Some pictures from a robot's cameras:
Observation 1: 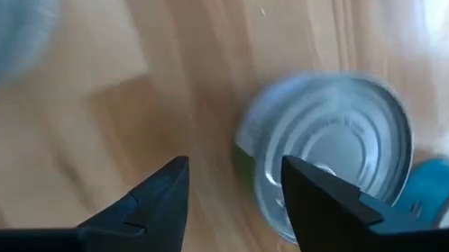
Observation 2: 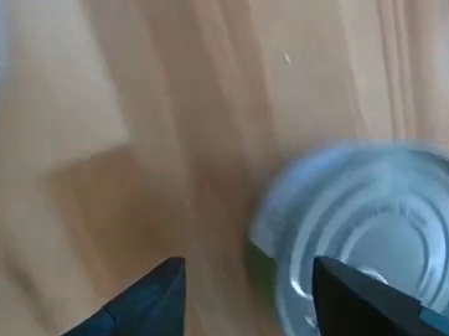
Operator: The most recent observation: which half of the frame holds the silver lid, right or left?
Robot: right
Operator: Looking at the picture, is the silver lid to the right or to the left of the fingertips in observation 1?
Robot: right
